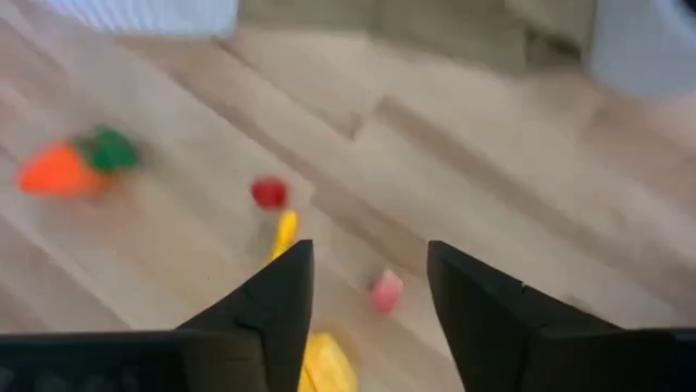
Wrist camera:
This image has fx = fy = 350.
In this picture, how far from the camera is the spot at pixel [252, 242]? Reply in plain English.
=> 267 millimetres or so.
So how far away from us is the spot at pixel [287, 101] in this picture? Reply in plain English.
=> About 267 millimetres from the camera.
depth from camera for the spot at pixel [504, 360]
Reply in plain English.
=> The depth is 66 millimetres.
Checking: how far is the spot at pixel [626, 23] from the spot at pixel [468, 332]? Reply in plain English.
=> My estimate is 245 millimetres.
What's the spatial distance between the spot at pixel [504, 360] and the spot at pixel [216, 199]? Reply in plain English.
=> Looks like 245 millimetres.
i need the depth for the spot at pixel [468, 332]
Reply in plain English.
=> Its depth is about 79 millimetres.
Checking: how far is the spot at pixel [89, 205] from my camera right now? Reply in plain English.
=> 285 millimetres, roughly.
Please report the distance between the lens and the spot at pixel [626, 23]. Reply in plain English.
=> Roughly 218 millimetres.
